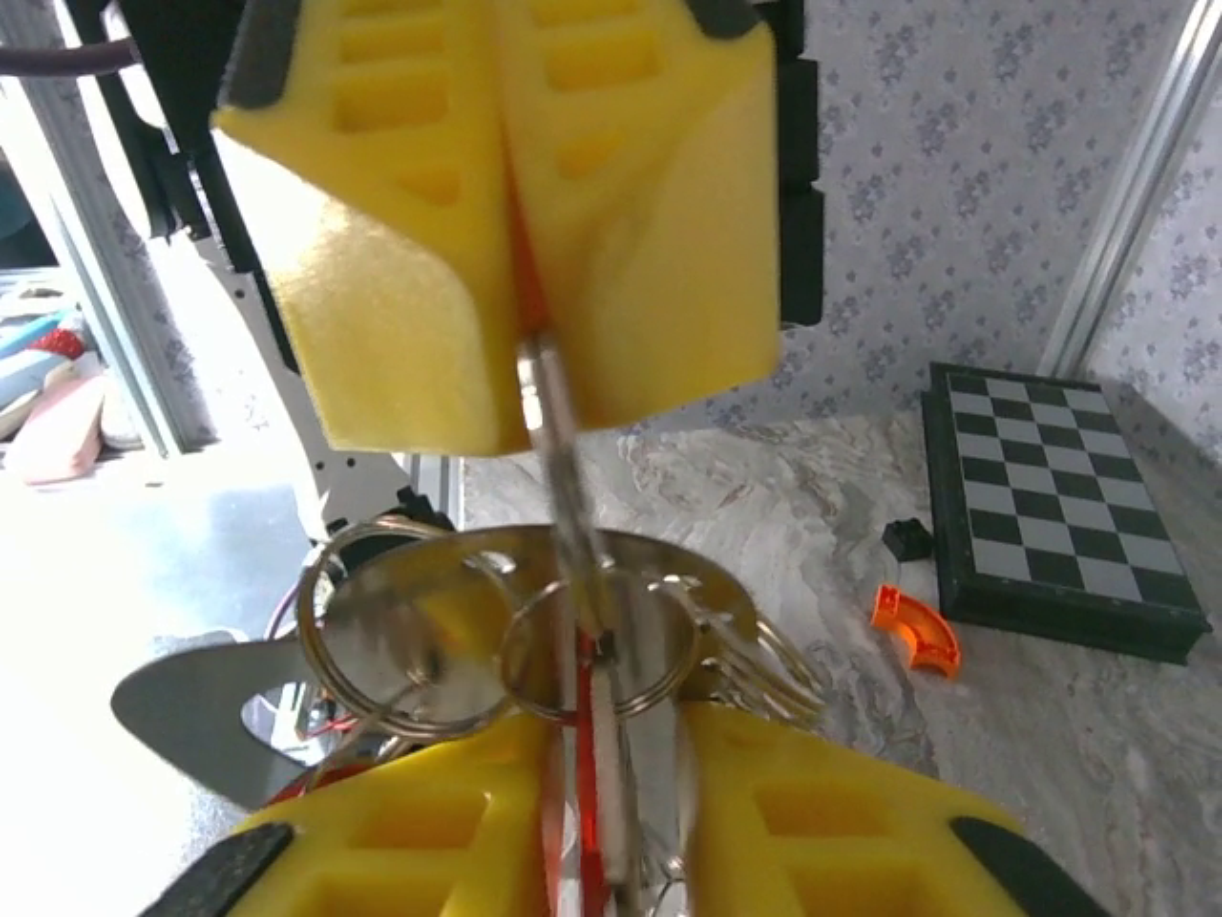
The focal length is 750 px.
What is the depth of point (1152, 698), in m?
0.541
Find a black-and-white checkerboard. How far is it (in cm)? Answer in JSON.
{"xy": [1051, 520], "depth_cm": 63.7}
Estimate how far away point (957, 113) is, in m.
0.713
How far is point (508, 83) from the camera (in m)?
0.065
